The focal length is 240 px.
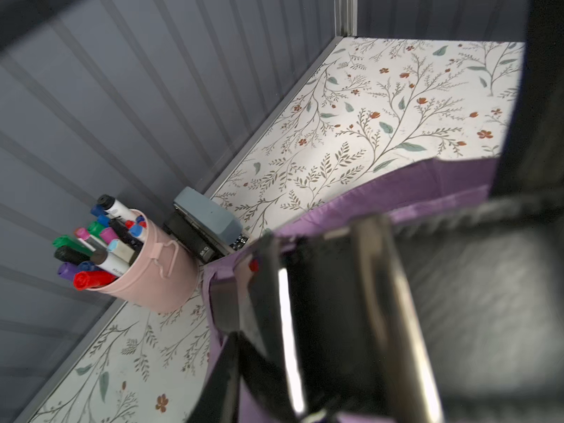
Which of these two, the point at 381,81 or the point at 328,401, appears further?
the point at 381,81

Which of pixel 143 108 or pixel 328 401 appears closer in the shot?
pixel 328 401

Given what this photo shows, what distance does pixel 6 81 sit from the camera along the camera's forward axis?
7.96 inches

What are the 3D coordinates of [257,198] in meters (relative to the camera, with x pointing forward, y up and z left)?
(0.387, 0.020, 0.041)

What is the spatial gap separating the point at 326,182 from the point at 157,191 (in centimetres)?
26.9

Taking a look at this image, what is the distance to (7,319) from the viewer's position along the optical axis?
264 millimetres

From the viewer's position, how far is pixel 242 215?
377 mm

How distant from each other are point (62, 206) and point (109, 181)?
59mm

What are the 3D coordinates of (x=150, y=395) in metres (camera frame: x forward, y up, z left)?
(0.273, -0.207, 0.159)

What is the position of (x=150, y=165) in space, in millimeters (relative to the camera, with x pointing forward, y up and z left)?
(344, 65, 201)

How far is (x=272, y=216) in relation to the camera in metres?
0.363

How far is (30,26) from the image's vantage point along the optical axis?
203 millimetres

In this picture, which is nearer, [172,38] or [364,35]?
[172,38]

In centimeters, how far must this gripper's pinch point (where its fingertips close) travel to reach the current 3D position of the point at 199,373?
23.7

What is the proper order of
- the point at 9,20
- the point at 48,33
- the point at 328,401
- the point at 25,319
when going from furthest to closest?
the point at 25,319 → the point at 48,33 → the point at 9,20 → the point at 328,401

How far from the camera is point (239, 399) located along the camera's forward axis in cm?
7.7

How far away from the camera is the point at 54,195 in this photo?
0.261 meters

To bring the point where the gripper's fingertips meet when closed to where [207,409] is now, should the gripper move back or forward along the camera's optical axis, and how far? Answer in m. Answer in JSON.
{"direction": "back", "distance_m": 0.036}

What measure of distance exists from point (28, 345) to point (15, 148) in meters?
0.251

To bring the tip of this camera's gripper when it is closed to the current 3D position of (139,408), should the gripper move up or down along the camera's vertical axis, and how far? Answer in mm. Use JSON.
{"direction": "down", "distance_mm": 168}

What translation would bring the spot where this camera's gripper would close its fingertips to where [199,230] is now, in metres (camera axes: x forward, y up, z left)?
(0.238, 0.025, 0.112)

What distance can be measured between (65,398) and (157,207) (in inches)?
10.53

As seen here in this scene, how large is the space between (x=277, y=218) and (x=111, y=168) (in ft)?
0.786

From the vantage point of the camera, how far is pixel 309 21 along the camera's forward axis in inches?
20.48

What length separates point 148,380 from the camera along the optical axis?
0.281 meters

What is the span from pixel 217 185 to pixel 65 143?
8.58 inches

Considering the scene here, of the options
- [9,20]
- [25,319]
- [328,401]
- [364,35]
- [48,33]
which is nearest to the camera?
[328,401]
